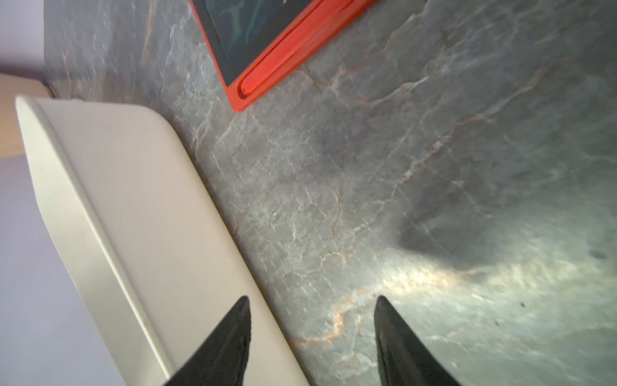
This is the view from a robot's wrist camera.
- the red-framed tablet seen at (283, 43) camera distance: 11.3 centimeters
- the surface at (228, 17) distance from the red-framed tablet seen at (283, 43): 4.6 centimeters
- the surface at (436, 69) camera distance: 8.4 centimeters
- depth at the surface at (145, 197): 14.4 centimeters
- range the surface at (269, 205) to the surface at (436, 69): 11.9 centimeters
- more distant of the surface at (558, 172) / the surface at (269, 205): The surface at (269, 205)
- depth of the surface at (267, 215): 15.8 centimeters
